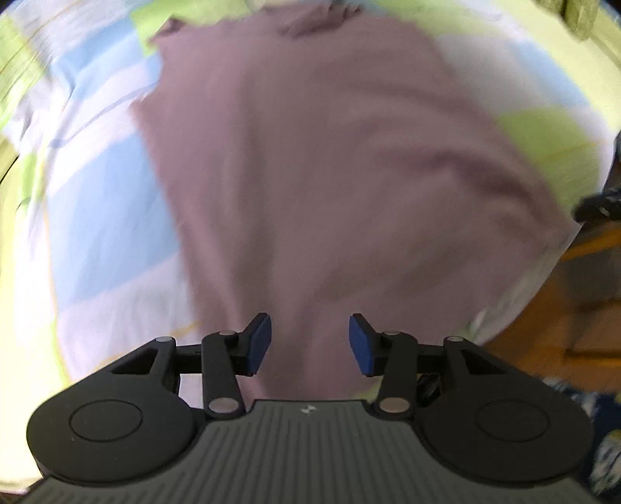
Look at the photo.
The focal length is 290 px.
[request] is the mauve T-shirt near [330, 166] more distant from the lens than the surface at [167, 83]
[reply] No
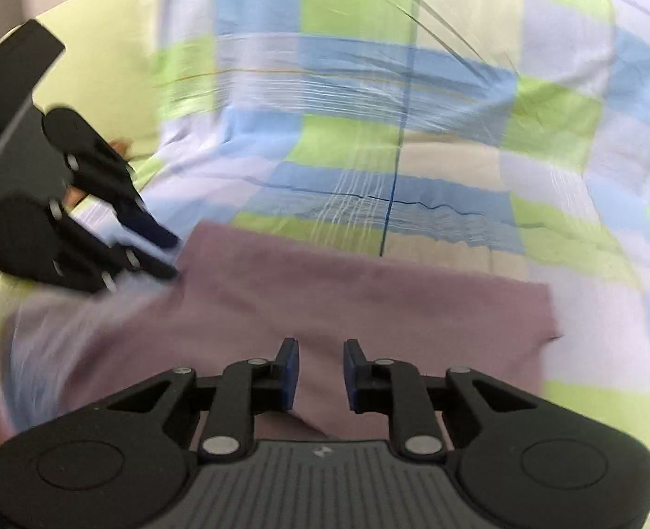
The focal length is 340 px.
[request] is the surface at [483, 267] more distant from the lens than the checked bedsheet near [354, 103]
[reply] No
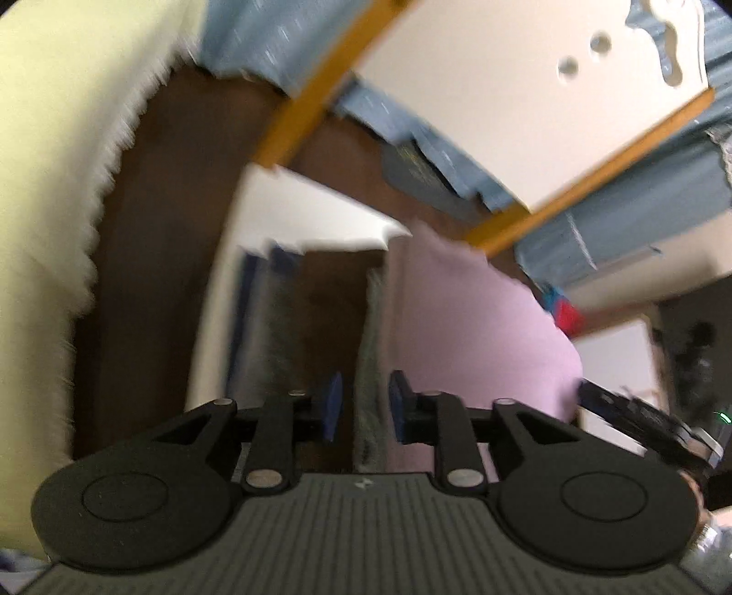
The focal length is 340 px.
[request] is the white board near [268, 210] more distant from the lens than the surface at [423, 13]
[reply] Yes
